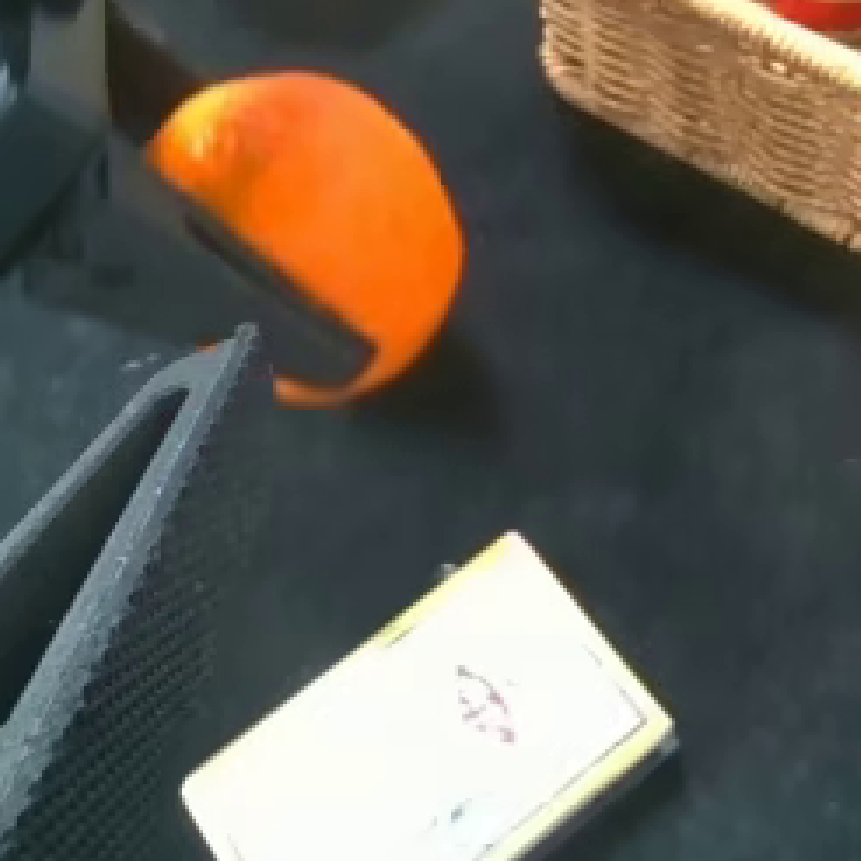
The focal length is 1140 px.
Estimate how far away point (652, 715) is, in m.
0.25
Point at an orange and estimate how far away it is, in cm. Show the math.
Pixel: (278, 148)
Edges: (247, 79), (403, 369)
Size in the image = √((403 − 247)² + (369 − 79)²) = 329 px
True size ≈ 7.3 cm
Distance = focal length × true size / size in the image = 1140 × 7.3 / 329 = 25.3 cm
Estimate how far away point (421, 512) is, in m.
0.30
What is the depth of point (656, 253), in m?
0.33
